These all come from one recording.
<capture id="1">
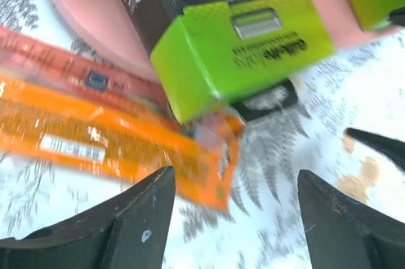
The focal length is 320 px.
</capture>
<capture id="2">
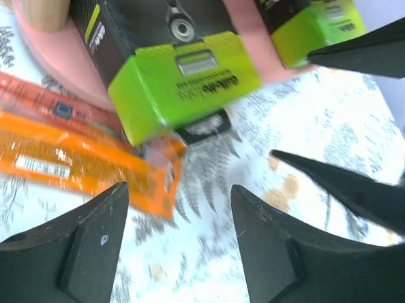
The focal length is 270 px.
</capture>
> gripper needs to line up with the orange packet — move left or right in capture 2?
left
